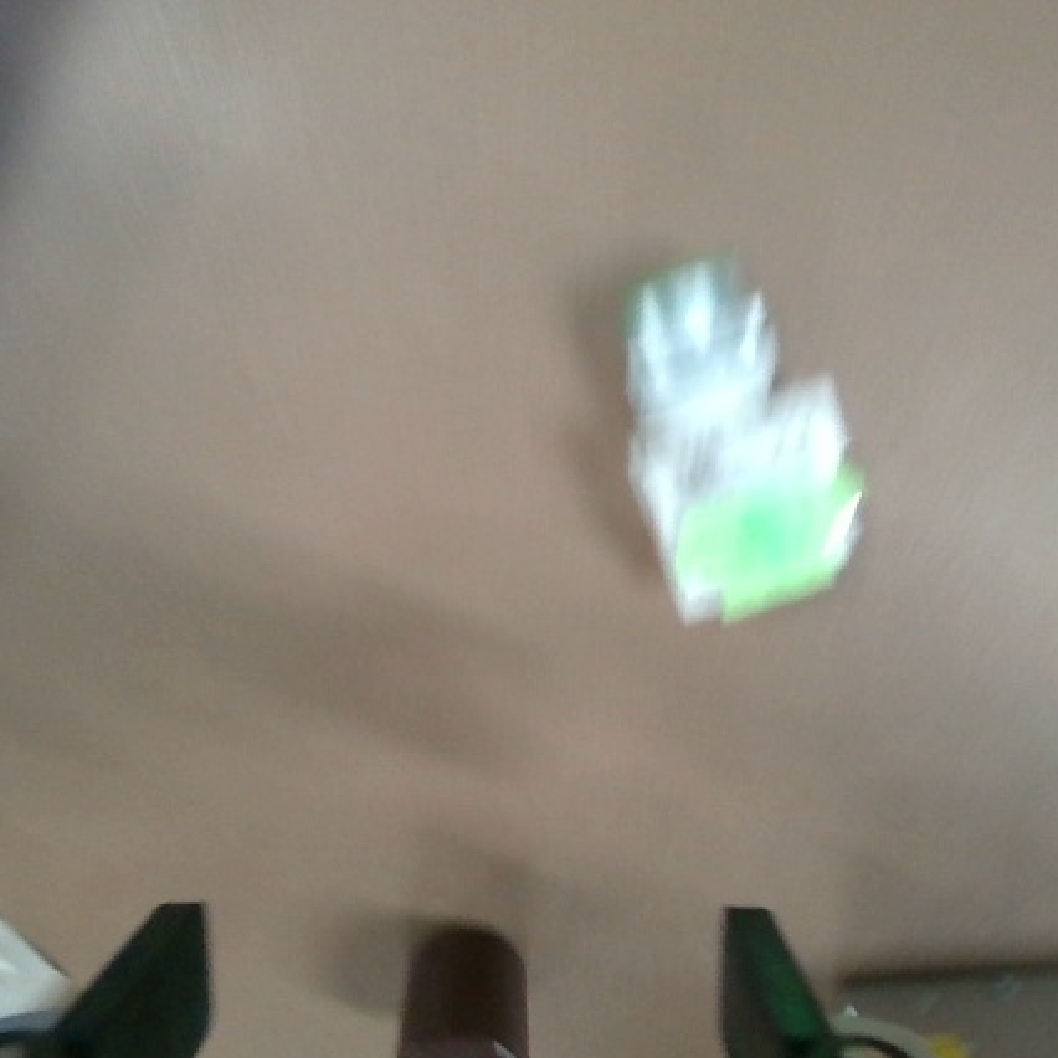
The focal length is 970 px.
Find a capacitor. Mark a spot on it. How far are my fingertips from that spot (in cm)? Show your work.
Where the fingertips would meet: at (464, 970), depth ~ 16.4 cm
Capacitor: at (465, 1034), depth ~ 20.2 cm
Ahead = object depth - fingertip depth = 20.2 - 16.4 = 3.8 cm
Right of the fingertips ~ -0.2 cm
Down from the fingertips ~ 2.8 cm
Distance = sqrt(ahead**2 + right**2 + down**2) = sqrt(3.8**2 + (-0.2)**2 + 2.8**2) = 4.7 cm
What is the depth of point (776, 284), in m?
0.199
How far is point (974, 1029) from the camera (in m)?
0.227
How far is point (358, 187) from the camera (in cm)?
19.4
